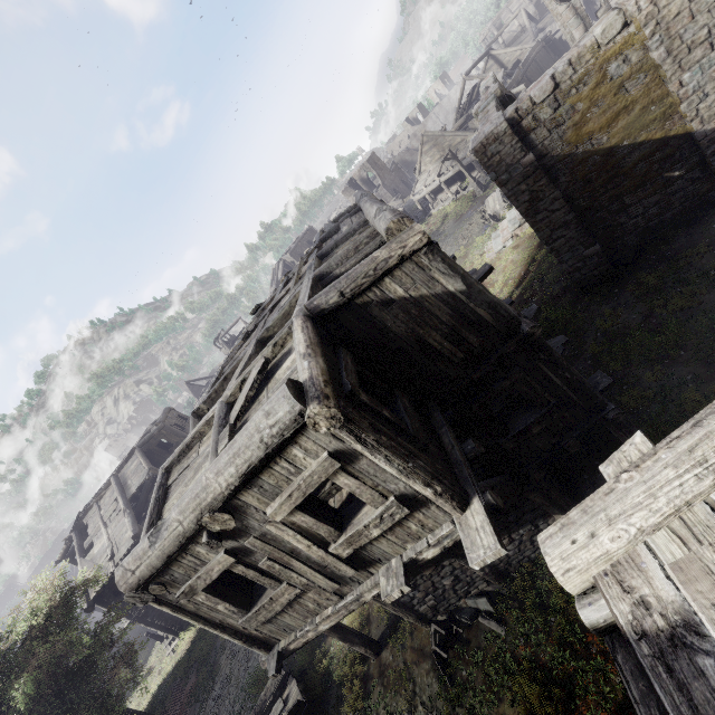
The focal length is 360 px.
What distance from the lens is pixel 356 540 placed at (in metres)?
5.11

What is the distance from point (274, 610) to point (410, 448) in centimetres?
360

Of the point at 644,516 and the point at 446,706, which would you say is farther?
the point at 446,706

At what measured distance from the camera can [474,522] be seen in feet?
15.6

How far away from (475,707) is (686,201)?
15.8m

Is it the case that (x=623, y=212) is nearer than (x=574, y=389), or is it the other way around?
(x=574, y=389)

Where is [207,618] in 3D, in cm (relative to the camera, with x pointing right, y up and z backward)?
(-249, -433, -593)

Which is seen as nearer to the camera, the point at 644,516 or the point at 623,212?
the point at 644,516

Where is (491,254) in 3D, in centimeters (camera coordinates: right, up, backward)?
(886, 686, -2372)

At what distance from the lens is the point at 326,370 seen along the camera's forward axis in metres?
4.86

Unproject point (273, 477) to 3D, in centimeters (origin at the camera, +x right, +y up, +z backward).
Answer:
(-111, -159, -472)

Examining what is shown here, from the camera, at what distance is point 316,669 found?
12.5 metres

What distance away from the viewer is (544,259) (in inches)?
726

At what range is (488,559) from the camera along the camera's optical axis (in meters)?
4.39

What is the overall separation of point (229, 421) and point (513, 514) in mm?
6604

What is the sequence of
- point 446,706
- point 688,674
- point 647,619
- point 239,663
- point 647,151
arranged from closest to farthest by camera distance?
point 688,674
point 647,619
point 446,706
point 647,151
point 239,663

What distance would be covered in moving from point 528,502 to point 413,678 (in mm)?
5911

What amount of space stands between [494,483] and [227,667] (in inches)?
759

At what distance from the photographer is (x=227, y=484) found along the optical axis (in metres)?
4.62

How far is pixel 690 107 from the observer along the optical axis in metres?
9.98

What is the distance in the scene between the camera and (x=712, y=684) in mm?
1681

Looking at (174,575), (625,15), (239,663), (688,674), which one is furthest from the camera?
(239,663)

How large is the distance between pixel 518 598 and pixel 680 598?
822 centimetres
